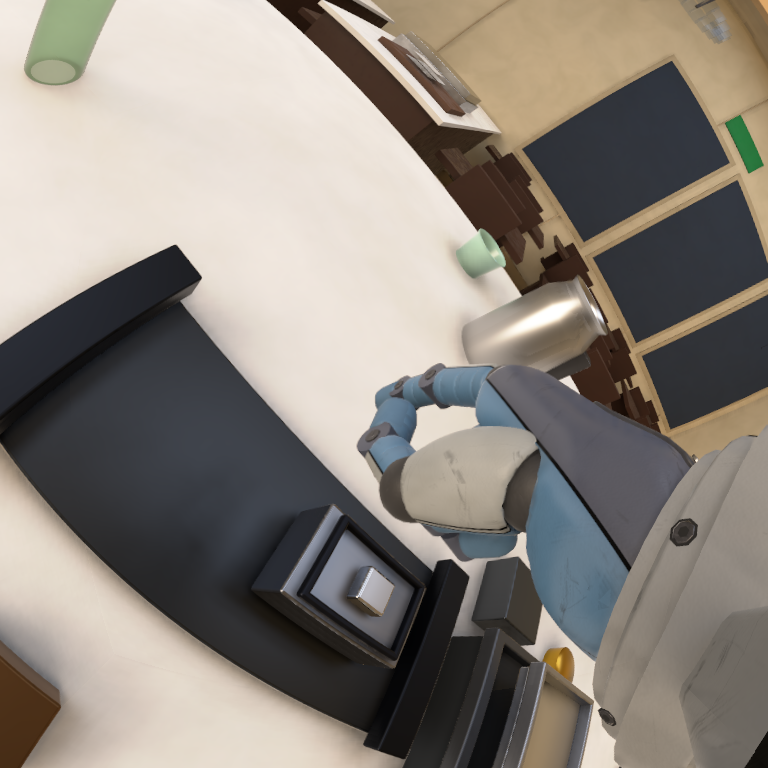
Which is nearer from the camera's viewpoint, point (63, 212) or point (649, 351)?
point (63, 212)

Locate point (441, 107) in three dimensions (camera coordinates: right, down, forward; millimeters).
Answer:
(277, -1332, 1592)

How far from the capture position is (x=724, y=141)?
246.1 centimetres

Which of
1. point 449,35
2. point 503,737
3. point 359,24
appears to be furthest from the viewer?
point 449,35

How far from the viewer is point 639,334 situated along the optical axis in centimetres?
404.6

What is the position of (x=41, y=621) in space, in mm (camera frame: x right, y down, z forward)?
(-159, 111, 113)

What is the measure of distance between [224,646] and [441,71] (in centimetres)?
260.6

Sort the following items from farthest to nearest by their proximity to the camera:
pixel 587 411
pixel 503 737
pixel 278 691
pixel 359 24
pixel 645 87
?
pixel 645 87
pixel 359 24
pixel 503 737
pixel 278 691
pixel 587 411

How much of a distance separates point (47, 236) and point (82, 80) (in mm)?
201

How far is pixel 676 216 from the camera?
10.352 feet

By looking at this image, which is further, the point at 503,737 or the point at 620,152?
the point at 620,152

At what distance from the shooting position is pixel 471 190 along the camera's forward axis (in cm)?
174.7

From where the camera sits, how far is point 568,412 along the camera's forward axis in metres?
0.079

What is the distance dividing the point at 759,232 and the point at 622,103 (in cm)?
207.4

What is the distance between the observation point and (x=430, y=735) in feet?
0.715

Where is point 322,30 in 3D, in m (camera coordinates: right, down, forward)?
(-0.290, -1.669, 1.349)

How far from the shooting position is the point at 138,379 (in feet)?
0.620

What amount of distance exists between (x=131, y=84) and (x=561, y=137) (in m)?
4.225

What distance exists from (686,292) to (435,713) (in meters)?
4.893

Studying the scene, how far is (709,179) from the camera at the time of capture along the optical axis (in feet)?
9.129

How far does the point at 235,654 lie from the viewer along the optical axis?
0.165 meters

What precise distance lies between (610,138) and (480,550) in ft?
14.613

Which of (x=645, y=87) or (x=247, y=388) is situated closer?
(x=247, y=388)
